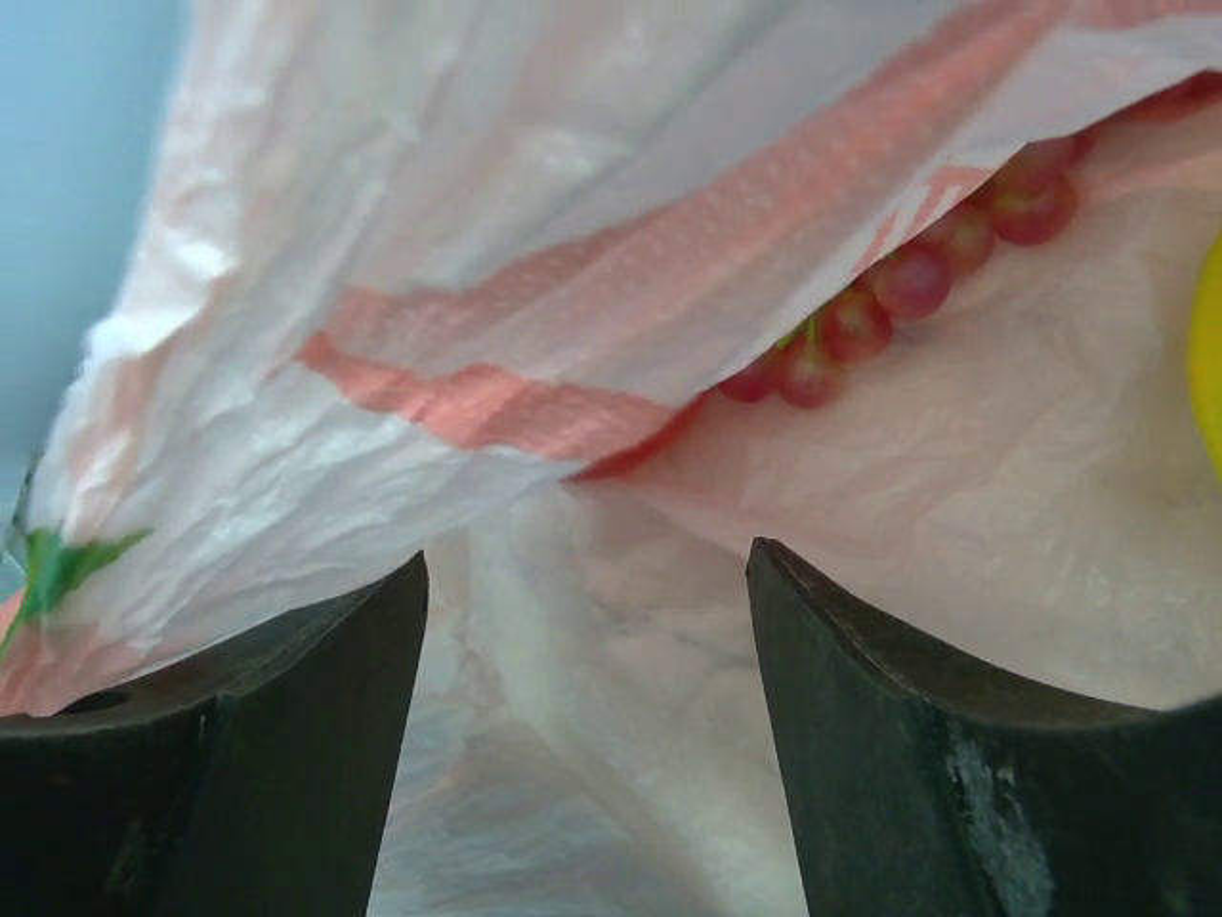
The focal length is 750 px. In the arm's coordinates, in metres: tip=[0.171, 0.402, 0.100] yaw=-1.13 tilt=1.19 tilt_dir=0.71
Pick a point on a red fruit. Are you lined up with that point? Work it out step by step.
Red fruit: at (1024, 218)
Where the gripper would land if lowered straight down: (758, 586)
Error right in the image ≈ 0.081 m
Error up in the image ≈ 0.088 m
Image right, in the arm's axes = (cos(yaw), sin(yaw)) = (cos(-1.13), sin(-1.13)) = (0.427, -0.904)
Image up, in the arm's axes = (-sin(yaw), cos(yaw)) = (0.904, 0.427)
Move = error right × image right + error up × image up = 0.081 × (0.427, -0.904) + 0.088 × (0.904, 0.427) = (0.114, -0.036) m
New position = tip + move = (0.171, 0.402) + (0.114, -0.036) = (0.285, 0.366) m
Length of the move = √(0.114² + (-0.036)²) = 0.120 m
Lined up (within 0.02 m)? 0.120 ≥ 0.02, so no
